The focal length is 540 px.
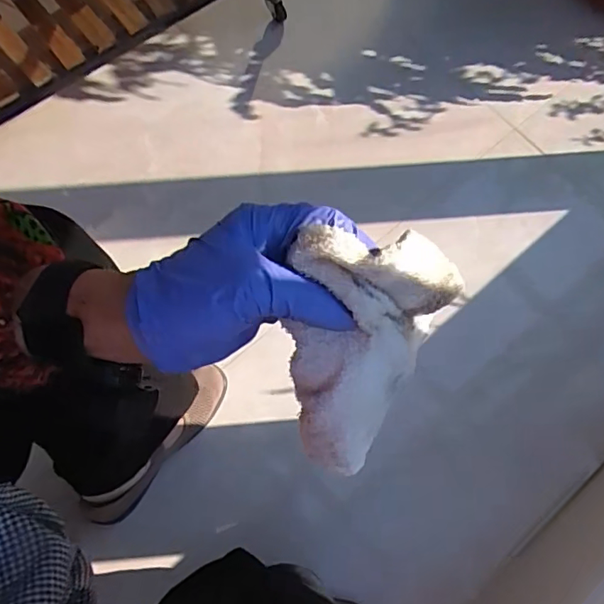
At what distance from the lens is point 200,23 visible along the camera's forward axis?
1.05 meters

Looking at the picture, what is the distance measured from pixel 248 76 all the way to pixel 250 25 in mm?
141

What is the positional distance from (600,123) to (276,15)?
0.63 metres

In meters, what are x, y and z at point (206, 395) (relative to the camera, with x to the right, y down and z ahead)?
(-0.133, 0.131, 0.749)

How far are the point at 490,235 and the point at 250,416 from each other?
0.49 meters

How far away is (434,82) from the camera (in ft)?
3.26

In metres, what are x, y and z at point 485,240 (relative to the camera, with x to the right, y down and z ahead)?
(0.310, -0.102, 0.900)

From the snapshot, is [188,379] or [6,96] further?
[6,96]

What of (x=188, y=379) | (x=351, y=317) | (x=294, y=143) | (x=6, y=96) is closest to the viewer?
(x=351, y=317)

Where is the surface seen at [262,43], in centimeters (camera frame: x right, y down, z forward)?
(-7.4, -49.1, 102.5)

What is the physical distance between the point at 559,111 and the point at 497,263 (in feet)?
1.14

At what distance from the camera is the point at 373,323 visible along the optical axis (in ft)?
0.88

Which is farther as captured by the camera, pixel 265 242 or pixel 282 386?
pixel 282 386

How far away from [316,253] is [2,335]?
0.549 feet

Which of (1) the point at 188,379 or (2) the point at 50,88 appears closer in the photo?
(1) the point at 188,379

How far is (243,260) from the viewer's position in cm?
25.8

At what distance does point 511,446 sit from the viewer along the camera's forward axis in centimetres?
247.9

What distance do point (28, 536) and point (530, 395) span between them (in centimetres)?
250.6

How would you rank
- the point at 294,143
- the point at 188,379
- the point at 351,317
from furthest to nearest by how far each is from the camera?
the point at 294,143
the point at 188,379
the point at 351,317

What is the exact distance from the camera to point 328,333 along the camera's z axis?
28.0 centimetres

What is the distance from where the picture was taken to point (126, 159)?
972 millimetres

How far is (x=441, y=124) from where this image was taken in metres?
0.97

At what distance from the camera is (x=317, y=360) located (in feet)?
0.93
